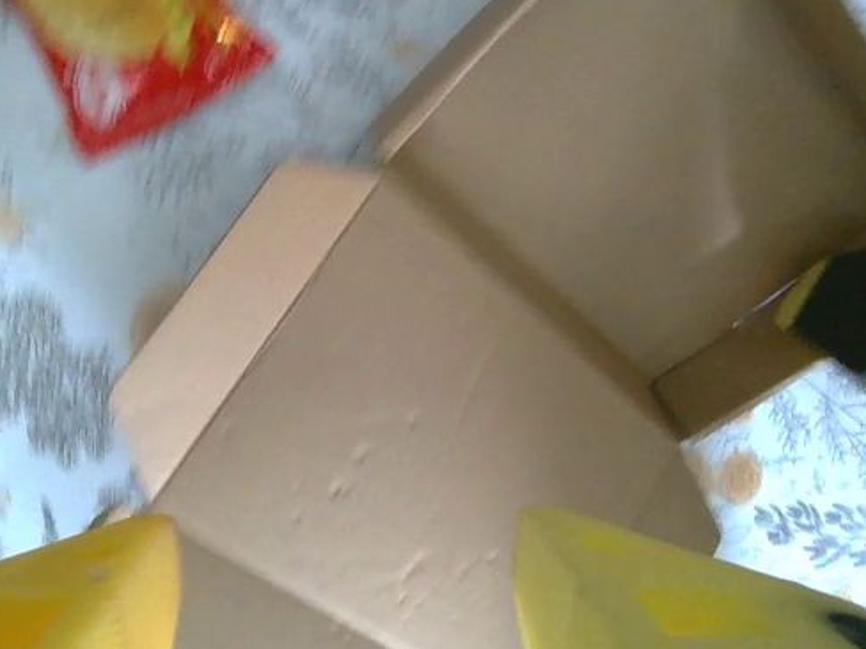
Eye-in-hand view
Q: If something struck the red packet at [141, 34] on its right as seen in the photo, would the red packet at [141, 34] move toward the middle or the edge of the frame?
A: the edge
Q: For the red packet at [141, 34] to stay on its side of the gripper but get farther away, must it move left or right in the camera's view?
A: left
